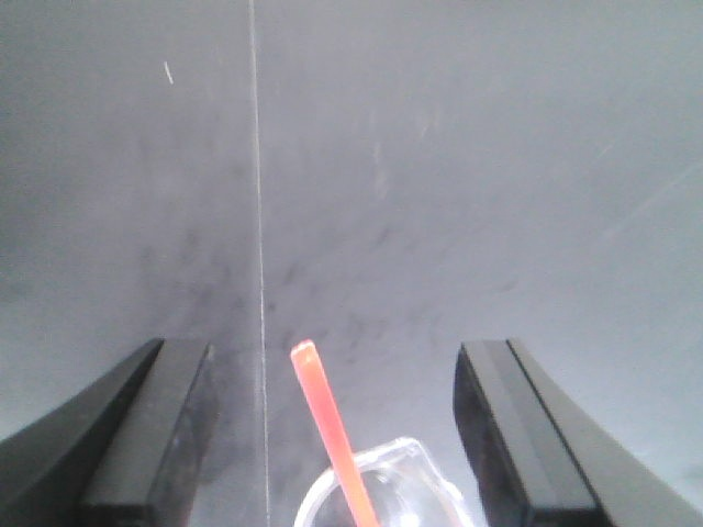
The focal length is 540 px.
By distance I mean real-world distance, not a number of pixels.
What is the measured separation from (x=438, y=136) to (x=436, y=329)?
112mm

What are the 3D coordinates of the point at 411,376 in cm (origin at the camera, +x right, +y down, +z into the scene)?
(3.4, 6.5, 25.6)

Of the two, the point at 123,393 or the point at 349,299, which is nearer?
the point at 123,393

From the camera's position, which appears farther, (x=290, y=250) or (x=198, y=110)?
(x=198, y=110)

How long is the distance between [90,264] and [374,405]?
15.2 cm

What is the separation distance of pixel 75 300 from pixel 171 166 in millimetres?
83

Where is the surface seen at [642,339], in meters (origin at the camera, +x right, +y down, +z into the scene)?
(0.151, 0.050, 0.271)

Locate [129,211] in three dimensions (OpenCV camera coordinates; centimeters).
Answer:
(-10.7, -1.4, 27.8)

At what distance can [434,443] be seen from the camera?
246 mm

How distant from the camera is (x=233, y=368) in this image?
0.25 metres

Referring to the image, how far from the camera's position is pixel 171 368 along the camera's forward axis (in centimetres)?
9.7

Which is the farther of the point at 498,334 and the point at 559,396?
the point at 498,334

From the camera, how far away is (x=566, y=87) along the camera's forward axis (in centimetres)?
32.9

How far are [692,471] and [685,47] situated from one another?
256 mm

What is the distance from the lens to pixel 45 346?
0.25 metres

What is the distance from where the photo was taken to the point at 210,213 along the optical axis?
28.1 cm

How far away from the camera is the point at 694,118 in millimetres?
327

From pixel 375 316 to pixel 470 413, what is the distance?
166 millimetres

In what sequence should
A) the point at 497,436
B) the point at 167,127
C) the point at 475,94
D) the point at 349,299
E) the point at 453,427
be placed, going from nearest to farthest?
the point at 497,436 → the point at 453,427 → the point at 349,299 → the point at 167,127 → the point at 475,94

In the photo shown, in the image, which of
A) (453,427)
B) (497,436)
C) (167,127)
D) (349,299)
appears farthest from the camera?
(167,127)

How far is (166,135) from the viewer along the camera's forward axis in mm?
297

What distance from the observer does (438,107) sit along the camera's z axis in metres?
0.32

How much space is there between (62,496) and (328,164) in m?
0.24
